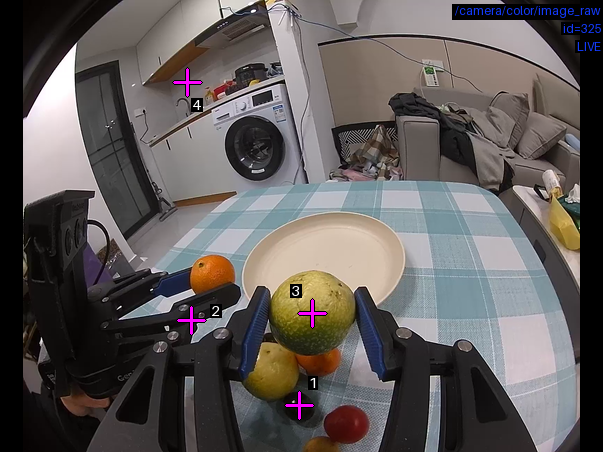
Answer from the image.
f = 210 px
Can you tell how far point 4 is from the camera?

155.0 cm

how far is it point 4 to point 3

267.8 cm

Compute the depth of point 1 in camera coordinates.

12.3 cm

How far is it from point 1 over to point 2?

9.8 cm

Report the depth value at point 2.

11.3 cm

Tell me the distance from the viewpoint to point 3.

9.5 cm

